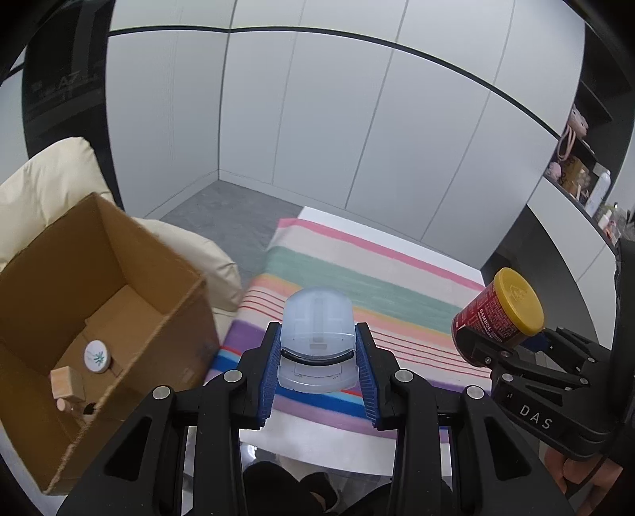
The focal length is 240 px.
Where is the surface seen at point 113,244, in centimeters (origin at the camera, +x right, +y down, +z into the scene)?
(-34.8, -4.1, 31.0)

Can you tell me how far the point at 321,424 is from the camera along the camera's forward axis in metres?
0.284

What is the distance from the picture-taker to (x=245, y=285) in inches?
38.96

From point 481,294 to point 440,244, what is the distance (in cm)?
127.0

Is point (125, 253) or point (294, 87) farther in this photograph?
point (294, 87)

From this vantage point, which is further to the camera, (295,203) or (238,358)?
(295,203)

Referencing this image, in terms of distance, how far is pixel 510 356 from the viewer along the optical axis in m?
0.107

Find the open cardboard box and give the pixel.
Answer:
[167, 314]

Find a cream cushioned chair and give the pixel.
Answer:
(48, 179)

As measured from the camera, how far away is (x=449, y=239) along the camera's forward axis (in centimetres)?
122.0

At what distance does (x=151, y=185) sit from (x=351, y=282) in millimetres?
1135

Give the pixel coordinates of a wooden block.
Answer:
(68, 383)

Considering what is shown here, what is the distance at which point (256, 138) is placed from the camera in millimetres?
1240

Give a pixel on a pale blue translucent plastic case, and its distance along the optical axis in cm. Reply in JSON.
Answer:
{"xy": [316, 330], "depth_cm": 11.2}

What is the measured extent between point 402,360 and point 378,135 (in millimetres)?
1032

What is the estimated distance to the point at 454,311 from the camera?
18.65 inches

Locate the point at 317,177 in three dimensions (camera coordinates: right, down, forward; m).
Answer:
(0.010, -0.504, 1.290)

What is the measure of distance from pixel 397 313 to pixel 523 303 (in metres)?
0.327

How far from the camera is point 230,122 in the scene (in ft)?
3.988

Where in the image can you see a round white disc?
[96, 355]

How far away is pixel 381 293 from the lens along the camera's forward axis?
0.470 m

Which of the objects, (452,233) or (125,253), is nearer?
(125,253)

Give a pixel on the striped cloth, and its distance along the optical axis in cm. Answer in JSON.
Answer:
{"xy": [357, 294], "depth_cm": 45.6}
